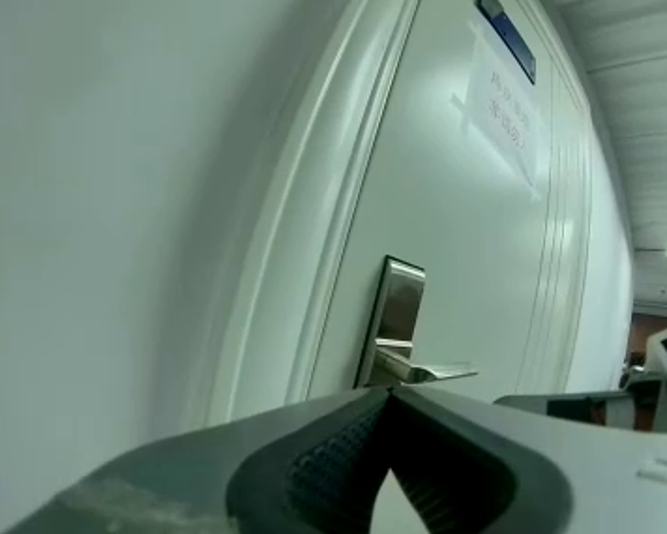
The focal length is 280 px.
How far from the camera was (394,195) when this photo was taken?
1.112 ft

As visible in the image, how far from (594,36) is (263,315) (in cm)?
172.0

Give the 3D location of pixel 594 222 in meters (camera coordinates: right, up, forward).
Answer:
(1.115, 0.173, 0.902)

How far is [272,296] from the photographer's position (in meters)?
0.254

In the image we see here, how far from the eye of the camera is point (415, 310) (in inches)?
14.25

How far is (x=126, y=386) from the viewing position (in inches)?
8.36

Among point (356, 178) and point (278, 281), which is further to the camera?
point (356, 178)

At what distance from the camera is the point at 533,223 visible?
0.548m

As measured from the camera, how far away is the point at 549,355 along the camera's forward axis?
68.4 cm

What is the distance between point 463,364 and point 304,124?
441mm

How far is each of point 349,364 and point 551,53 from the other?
109.1 cm

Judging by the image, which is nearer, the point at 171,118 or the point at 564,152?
the point at 171,118

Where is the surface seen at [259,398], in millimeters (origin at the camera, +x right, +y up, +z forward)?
(-72, -125, 262)

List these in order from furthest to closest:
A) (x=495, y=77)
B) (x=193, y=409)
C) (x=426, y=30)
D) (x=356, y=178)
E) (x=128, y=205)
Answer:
(x=495, y=77) > (x=426, y=30) > (x=356, y=178) > (x=193, y=409) > (x=128, y=205)

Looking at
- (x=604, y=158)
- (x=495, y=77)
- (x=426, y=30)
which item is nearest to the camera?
(x=426, y=30)

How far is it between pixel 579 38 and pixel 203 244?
1713mm

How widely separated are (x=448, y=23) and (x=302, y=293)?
0.504 m

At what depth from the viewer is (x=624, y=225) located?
1563mm

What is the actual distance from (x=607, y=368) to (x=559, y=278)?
1.822m

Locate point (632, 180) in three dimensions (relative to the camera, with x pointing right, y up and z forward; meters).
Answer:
(2.281, 0.623, 1.403)

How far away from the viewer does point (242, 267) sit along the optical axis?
23.6 cm

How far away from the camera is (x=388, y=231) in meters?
0.340

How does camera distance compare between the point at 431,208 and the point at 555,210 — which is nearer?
the point at 431,208
